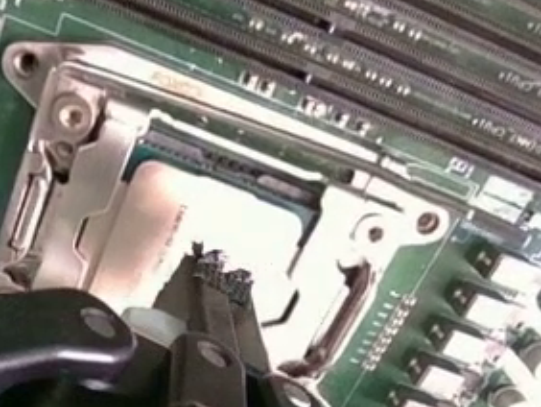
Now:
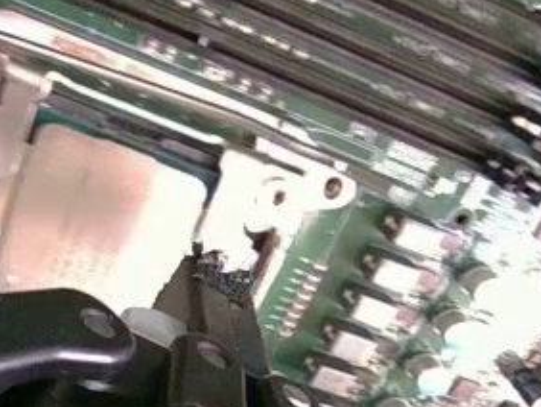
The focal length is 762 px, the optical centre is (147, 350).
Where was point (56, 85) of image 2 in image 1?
[155, 121]
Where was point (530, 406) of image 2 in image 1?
out of view
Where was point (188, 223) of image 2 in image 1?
[283, 260]
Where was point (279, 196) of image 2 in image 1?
[374, 232]
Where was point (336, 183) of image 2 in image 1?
[431, 218]
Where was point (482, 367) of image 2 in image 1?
out of view
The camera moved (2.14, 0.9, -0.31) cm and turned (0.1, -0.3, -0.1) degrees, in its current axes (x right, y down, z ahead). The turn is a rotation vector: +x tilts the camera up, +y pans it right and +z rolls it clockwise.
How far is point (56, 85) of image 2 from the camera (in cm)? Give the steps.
In image 1: (155, 121)
Lens distortion: small
Corrected for the turn = (155, 121) rotated by (-0.1, 0.3, 0.1) degrees = (159, 122)
Parallax in x = 159 - 56 = 103 px
Pixels from centre = 159 - 147 = 12 px
Depth = (focal length · move right - pixels from centre · move ahead) / parallax = (762 · 2.14 - 12 · (-0.31)) / 103 = (1630.68 - (-3.72)) / 103 = 1634.4 / 103 = 15.9 cm
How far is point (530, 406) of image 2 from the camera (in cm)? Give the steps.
In image 1: out of view, so can't triangulate
Estimated depth ≈ 19.1 cm
